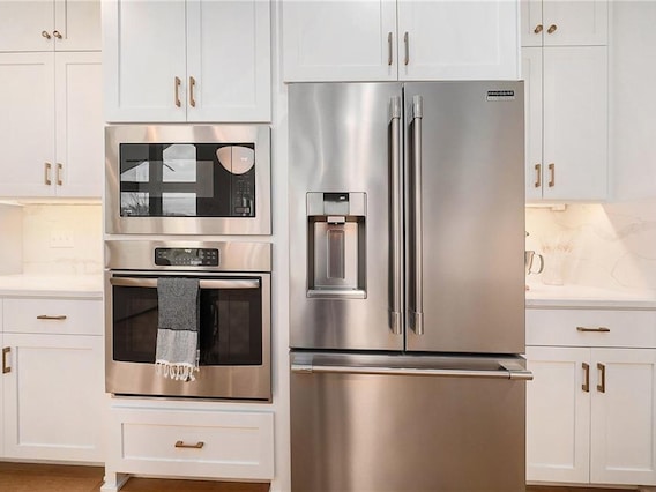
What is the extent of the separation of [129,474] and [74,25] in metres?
2.31

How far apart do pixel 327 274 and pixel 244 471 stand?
96 cm

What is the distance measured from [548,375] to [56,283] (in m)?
2.47

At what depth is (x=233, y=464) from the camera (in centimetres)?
177

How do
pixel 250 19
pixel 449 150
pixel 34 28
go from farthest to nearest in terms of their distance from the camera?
pixel 34 28 > pixel 250 19 > pixel 449 150

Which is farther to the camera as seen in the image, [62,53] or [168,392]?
[62,53]

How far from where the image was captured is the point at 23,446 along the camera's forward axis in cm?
194

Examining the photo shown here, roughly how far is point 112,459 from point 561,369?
2.03 metres

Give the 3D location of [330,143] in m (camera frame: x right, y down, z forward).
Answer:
(0.01, -0.38, 1.51)

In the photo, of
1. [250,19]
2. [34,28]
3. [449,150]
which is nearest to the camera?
[449,150]

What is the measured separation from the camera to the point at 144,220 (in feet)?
5.78

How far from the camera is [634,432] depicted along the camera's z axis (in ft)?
6.04

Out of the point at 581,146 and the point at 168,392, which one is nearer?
the point at 168,392

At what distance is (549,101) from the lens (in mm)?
2152

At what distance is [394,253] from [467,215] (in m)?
0.29

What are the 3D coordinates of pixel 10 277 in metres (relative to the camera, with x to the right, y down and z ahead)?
(-1.86, 0.19, 2.36)

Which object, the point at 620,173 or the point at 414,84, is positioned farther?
the point at 620,173

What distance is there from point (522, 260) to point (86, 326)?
1914mm

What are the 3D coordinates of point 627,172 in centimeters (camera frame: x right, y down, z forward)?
(149, -36, 210)

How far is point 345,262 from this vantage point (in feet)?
5.19

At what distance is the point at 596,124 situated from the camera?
2136 mm

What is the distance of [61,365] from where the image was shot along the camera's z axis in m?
1.92

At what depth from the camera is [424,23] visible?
1.68m
